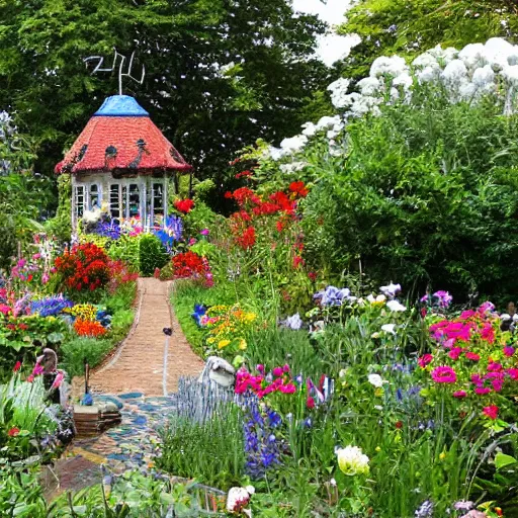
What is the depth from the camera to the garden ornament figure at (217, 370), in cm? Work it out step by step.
Opposite edges: (200, 372), (235, 381)
True span across the view ≈ 24.7 cm
Span in pixels = √((235 − 200)² + (381 − 372)²) = 36 px
Focal length ≈ 770 px
Depth = focal length × true span / span in pixels = 770 × 24.7 / 36 = 528.3 cm
